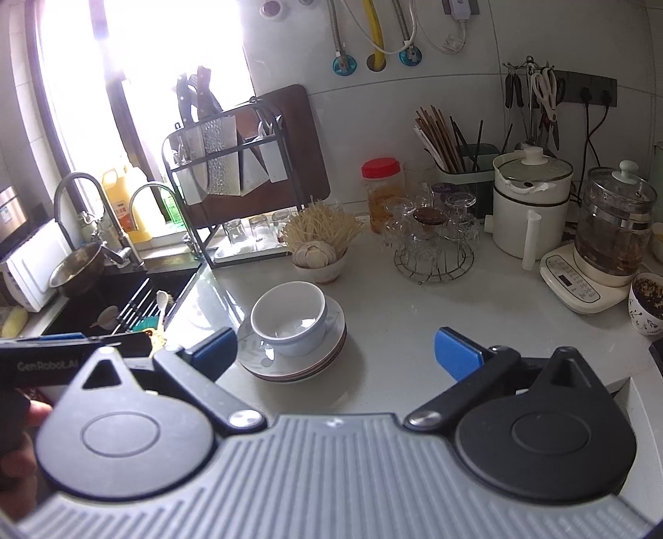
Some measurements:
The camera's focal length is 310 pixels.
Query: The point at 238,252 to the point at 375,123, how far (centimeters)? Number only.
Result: 49.1
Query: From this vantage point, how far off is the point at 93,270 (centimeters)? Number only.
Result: 88.9
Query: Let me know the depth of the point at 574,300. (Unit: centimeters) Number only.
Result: 39.2
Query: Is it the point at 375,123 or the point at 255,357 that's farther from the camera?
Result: point at 375,123
